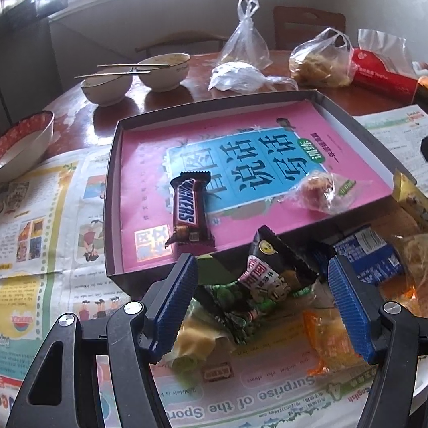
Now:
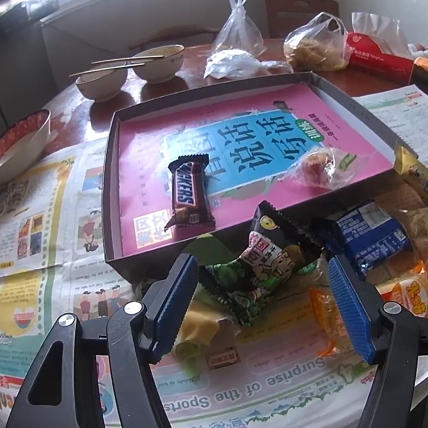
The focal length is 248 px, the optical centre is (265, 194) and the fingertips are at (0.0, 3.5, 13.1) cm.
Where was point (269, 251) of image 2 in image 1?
[266, 275]
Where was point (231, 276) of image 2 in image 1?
[228, 297]
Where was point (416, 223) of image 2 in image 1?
[410, 249]
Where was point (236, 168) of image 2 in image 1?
[237, 186]
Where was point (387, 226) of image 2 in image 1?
[382, 251]
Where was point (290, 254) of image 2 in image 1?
[287, 279]
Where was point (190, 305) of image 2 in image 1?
[188, 317]
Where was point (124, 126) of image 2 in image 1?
[128, 135]
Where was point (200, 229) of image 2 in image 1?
[200, 248]
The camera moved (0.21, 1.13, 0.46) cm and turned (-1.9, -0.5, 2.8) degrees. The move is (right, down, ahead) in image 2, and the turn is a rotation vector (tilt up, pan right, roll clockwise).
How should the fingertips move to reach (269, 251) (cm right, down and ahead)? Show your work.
In image 1: (266, 275)
Lens distortion: too large to triangulate
Estimated depth ≈ 14.4 cm
Right of the camera = (x - centre x) * depth / focal length = (269 - 265) * 14.4 / 248 = 0.2 cm
Down from the camera = (y - centre y) * depth / focal length = (251 - 194) * 14.4 / 248 = 3.3 cm
From the fingertips = (right, down, depth) - fingertips = (0.2, 3.3, 14.4) - (0.0, 3.5, 13.1) = (0.2, -0.2, 1.3) cm
Would the fingertips close on that exact spot? maybe
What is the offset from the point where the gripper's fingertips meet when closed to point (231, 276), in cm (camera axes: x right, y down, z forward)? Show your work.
In image 1: (228, 297)
Lens distortion: too large to triangulate
Estimated depth ≈ 14.2 cm
Right of the camera ≈ -2.1 cm
Down from the camera ≈ 4.9 cm
From the fingertips = (right, down, depth) - fingertips = (-2.1, 4.9, 14.2) - (0.0, 3.5, 13.1) = (-2.1, 1.4, 1.1) cm
Would the fingertips close on that exact spot? maybe
